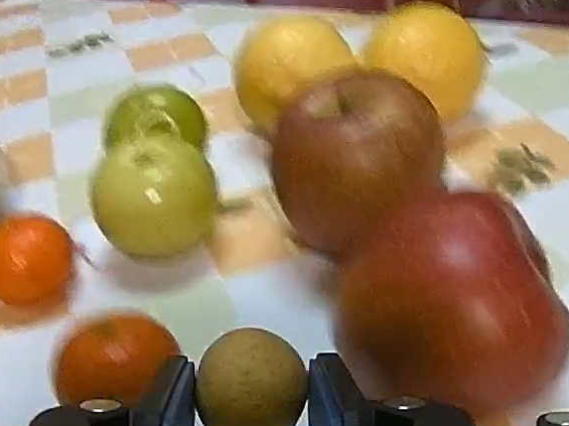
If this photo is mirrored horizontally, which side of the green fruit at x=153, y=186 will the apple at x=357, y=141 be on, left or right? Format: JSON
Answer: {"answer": "left"}
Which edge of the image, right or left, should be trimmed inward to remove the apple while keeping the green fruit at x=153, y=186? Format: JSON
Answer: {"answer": "right"}
